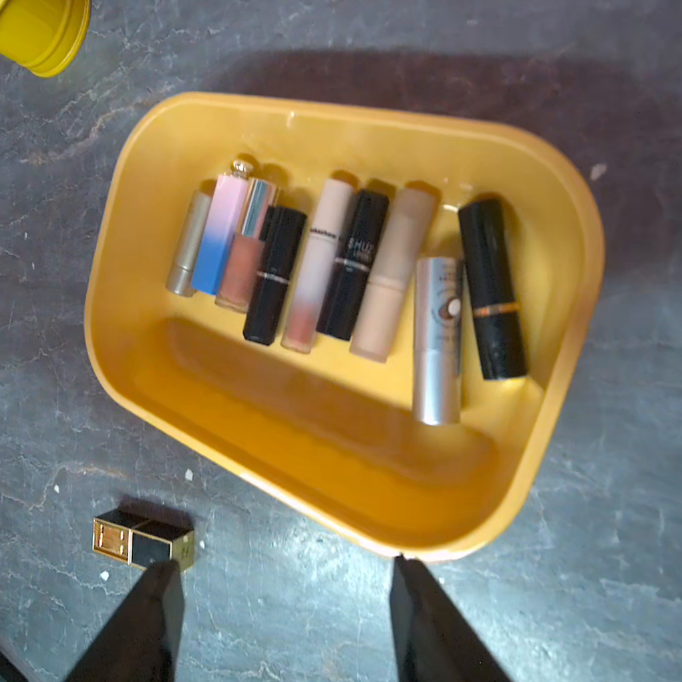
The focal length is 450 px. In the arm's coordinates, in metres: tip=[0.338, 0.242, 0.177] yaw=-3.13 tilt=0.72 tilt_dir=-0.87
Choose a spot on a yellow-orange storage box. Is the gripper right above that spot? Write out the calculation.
Yellow-orange storage box: pixel (572, 329)
Where the gripper would land: (433, 459)
Gap right in the image: about 0.060 m
Gap up in the image: about 0.057 m
Image right, in the arm's axes = (cos(yaw), sin(yaw)) = (cos(-3.13), sin(-3.13)) = (-1.000, -0.012)
Image up, in the arm's axes = (-sin(yaw), cos(yaw)) = (0.012, -1.000)
Move = gap right * image right + gap up * image up = 0.060 * (-1.000, -0.012) + 0.057 * (0.012, -1.000) = (-0.059, -0.058) m
Target = tip + move = (0.338, 0.242) + (-0.059, -0.058) = (0.279, 0.184) m
Distance to move = sqrt((-0.059)^2 + (-0.058)^2) = 0.083 m
Lined up (within 0.02 m)? 0.083 >= 0.02, so no
